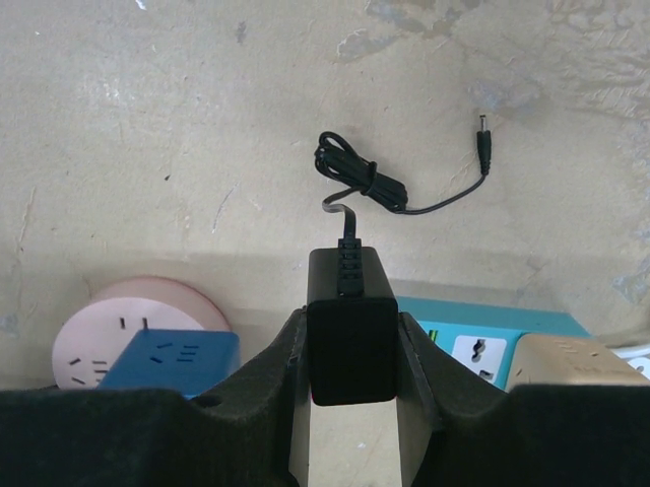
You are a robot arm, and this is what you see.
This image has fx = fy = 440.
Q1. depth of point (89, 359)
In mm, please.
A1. 270 mm

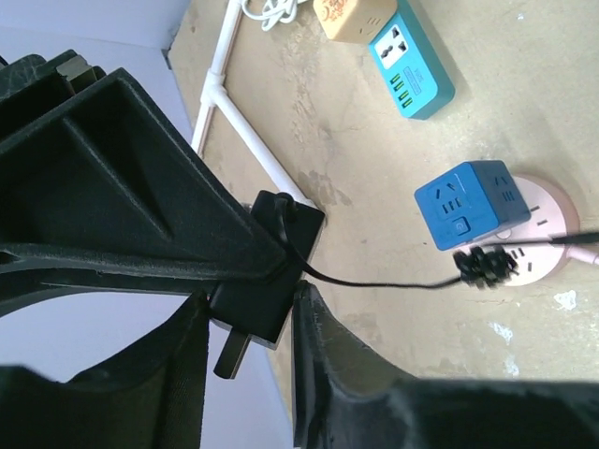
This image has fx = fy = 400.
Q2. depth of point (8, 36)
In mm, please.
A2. 787 mm

